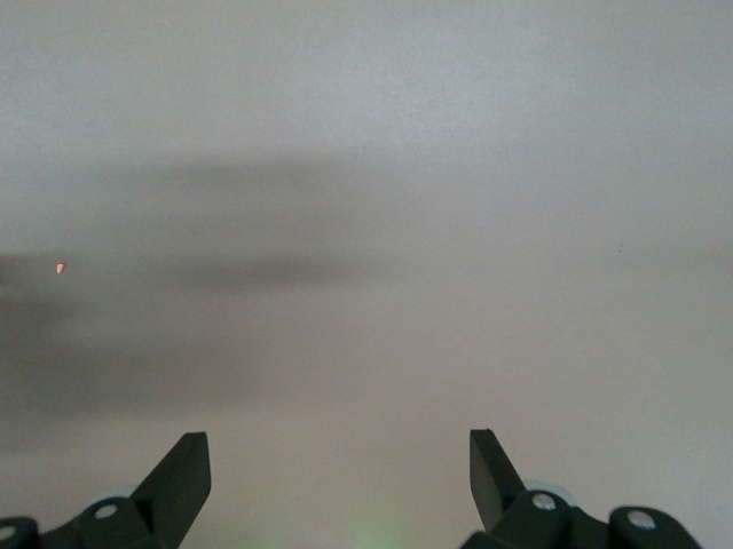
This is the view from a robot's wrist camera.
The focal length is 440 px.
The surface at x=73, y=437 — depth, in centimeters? Roughly 58.0 centimeters
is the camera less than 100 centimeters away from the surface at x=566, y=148 Yes
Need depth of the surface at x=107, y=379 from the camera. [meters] Roughly 0.554 meters
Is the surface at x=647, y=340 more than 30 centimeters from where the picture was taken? Yes
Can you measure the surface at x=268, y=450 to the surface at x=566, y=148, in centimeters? Roughly 52.9 centimeters
